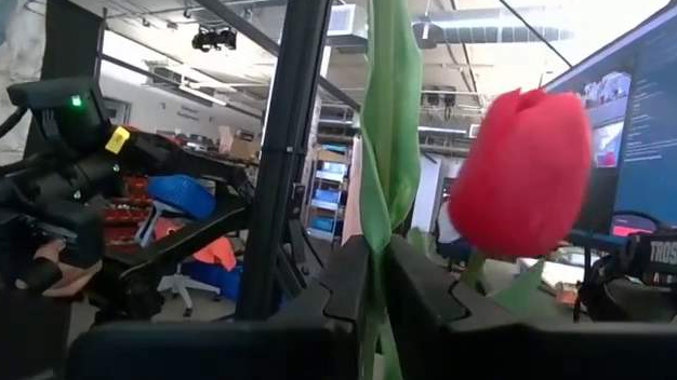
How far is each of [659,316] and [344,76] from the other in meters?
4.703

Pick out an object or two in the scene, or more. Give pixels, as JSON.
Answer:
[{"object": "green stem", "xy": [389, 137]}]

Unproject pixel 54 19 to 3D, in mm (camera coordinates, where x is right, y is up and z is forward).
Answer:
(-1211, 726, 1498)

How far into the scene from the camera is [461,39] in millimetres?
3153

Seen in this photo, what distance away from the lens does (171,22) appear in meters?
4.492

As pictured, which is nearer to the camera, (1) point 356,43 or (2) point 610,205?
(2) point 610,205

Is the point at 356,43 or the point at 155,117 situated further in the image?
the point at 155,117

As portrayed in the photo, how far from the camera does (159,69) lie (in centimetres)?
467.7

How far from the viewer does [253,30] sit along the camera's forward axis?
295.6 centimetres

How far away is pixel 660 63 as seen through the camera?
55.8 centimetres

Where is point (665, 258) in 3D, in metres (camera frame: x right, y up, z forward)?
(0.324, -0.068, 0.337)

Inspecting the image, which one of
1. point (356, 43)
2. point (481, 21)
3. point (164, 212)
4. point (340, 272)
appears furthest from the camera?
point (356, 43)

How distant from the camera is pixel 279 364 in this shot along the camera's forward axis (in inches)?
1.36

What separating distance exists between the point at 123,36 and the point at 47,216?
5.222 metres

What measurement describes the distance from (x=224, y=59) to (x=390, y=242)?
16.934ft

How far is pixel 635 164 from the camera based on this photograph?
1.877 ft

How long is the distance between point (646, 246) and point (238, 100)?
5.093 metres

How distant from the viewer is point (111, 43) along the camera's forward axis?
14.572 ft
